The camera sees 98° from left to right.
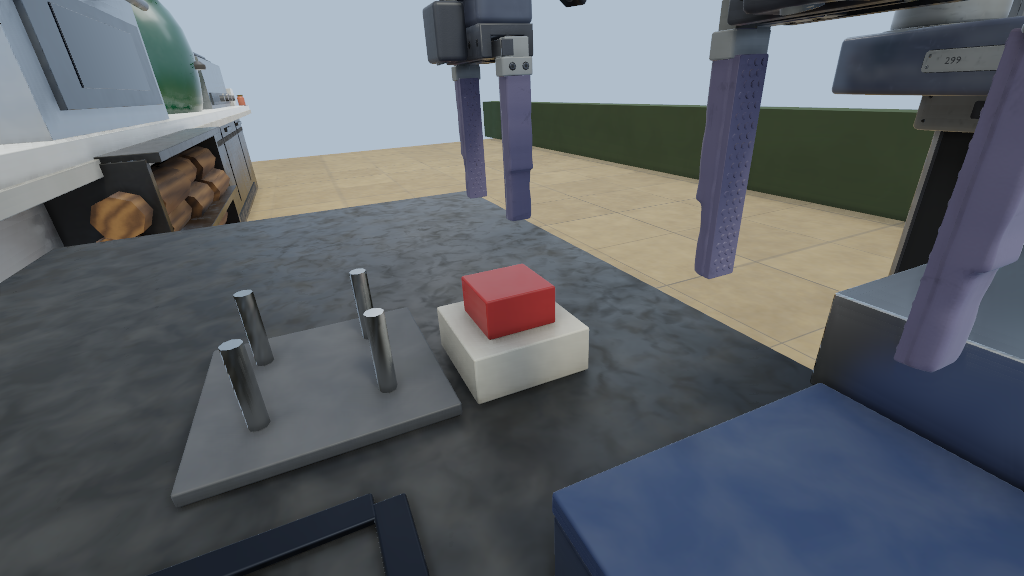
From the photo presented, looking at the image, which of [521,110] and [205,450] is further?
[205,450]

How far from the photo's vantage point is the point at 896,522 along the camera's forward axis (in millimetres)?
197

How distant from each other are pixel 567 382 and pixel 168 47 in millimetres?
3551

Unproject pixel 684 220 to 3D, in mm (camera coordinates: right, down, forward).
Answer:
(1295, -507, 3360)

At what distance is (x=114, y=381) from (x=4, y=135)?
3.164 ft

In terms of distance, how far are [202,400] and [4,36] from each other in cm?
110.6

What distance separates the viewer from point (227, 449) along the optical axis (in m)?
0.327

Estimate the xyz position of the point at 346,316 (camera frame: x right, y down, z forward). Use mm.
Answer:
(-199, 34, 540)

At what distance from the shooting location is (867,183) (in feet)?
10.651

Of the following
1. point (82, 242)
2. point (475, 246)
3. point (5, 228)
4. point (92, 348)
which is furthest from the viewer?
point (82, 242)

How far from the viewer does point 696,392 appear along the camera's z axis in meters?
0.379

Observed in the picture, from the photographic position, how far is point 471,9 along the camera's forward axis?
0.290 metres

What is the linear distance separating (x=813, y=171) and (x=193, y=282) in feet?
13.771

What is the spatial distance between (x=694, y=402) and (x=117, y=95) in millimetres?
1831

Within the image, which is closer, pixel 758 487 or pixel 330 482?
pixel 758 487

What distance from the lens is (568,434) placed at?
0.341m

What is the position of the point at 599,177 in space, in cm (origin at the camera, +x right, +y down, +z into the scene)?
(97.9, -123.6, 500.7)

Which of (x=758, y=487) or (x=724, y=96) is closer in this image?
(x=724, y=96)

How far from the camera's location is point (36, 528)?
0.941 ft

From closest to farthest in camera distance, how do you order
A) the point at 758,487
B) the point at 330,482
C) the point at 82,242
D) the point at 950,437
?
the point at 758,487 → the point at 950,437 → the point at 330,482 → the point at 82,242

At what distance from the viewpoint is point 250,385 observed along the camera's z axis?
330 mm

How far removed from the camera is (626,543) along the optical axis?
19.1 centimetres

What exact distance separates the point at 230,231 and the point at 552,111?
264.72 inches
